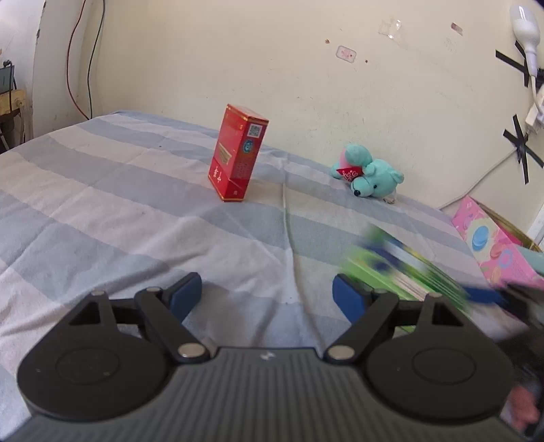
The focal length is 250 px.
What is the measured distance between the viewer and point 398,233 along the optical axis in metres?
0.30

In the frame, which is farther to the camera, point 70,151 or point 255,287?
point 70,151

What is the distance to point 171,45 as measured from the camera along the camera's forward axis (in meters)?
0.38

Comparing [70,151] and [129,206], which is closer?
[129,206]

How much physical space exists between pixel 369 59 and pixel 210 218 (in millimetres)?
393

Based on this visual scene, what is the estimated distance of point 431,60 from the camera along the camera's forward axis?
33.2 cm

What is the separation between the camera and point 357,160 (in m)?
0.35

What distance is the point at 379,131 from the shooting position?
429 mm

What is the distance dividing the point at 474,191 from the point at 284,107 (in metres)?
0.49

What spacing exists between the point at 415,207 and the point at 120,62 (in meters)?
0.67

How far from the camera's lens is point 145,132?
1.179 feet

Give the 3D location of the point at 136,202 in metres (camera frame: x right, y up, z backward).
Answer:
(-0.117, 0.016, -0.209)

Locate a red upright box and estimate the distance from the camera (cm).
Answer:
(238, 163), 23.1 cm

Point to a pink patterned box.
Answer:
[493, 238]

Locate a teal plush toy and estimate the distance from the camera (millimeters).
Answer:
(369, 177), 359 millimeters

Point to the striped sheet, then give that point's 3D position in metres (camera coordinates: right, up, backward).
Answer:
[119, 211], at (-0.125, 0.007, -0.192)

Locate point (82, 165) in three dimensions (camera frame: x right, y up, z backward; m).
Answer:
(-0.212, 0.063, -0.234)

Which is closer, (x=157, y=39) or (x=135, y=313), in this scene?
(x=135, y=313)

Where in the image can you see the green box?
(405, 272)

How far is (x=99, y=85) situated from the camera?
0.42m

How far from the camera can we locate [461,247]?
341 mm

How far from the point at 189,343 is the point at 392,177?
0.37 m
